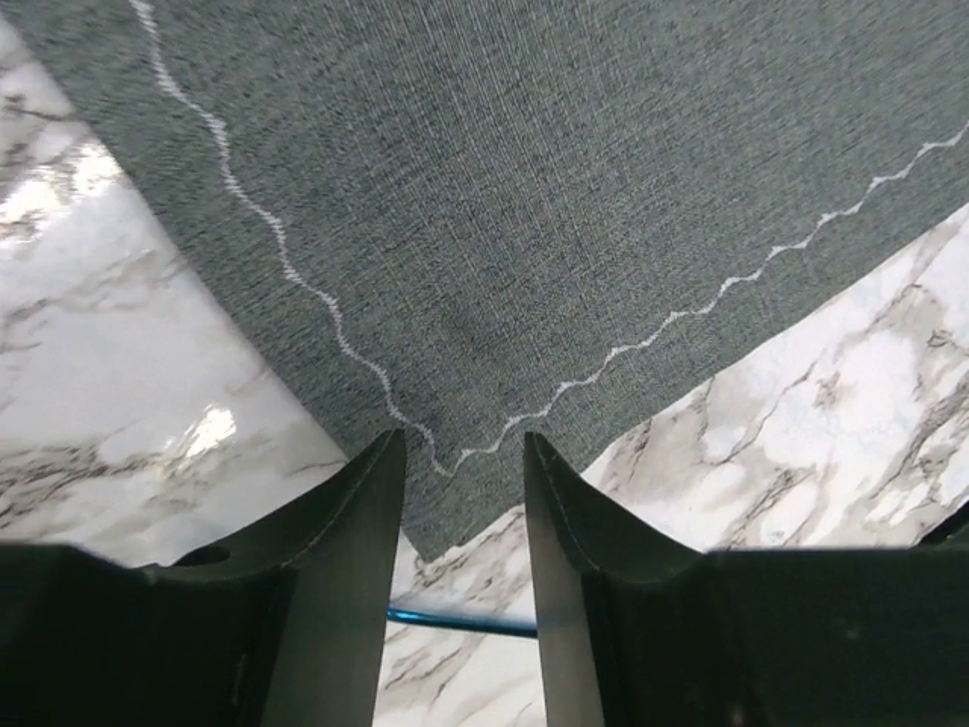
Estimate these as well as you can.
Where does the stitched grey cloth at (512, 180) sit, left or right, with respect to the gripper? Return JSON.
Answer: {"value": "right"}
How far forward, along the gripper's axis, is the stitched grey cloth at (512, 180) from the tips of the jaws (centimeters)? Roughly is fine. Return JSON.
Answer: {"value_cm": 6}
